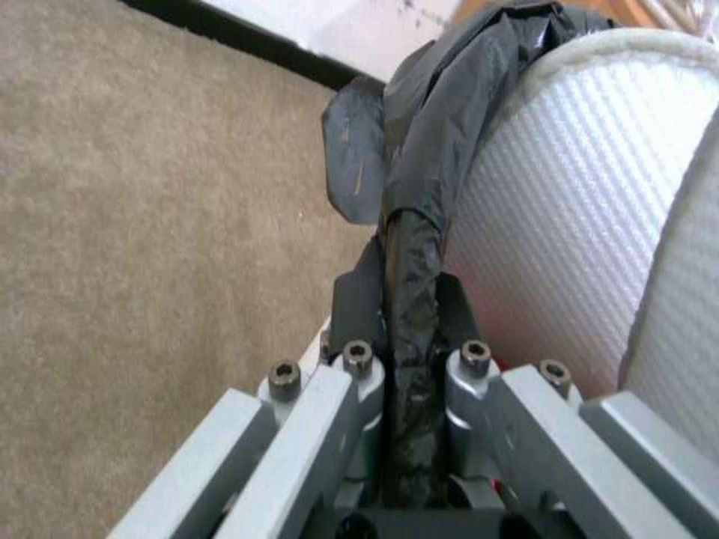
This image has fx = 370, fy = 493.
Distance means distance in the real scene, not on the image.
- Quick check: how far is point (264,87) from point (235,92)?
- Close to 6.5 cm.
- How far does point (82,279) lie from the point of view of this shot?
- Its depth is about 45.1 cm.
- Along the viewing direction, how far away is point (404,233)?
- The camera is 10.1 cm from point (404,233).
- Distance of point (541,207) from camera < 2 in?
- No
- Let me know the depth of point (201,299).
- I'd say 51.3 cm.
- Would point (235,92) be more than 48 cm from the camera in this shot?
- Yes
